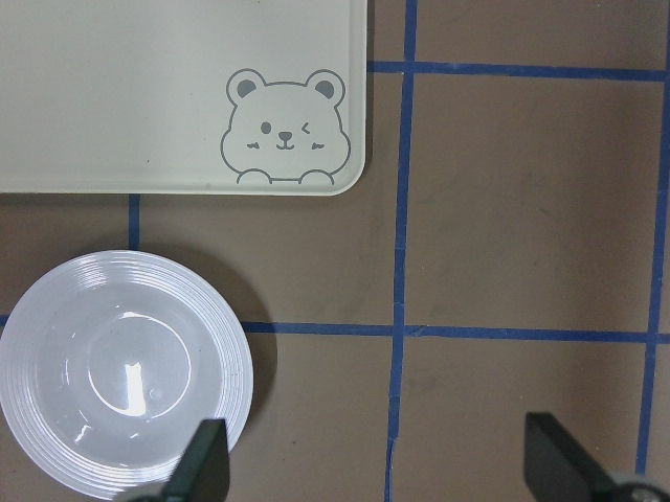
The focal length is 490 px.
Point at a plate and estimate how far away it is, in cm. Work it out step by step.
Location: (124, 350)
Edge pixels: (7, 420), (234, 316)
Size in pixels = sqrt((234 - 7)**2 + (420 - 316)**2) = 250 px
Actual size ~ 22.1 cm
Distance = focal length * actual size / size in pixels = 490 * 22.1 / 250 = 43.3 cm
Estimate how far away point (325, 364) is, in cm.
45.4
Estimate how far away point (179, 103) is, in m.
0.43
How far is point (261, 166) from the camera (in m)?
0.44
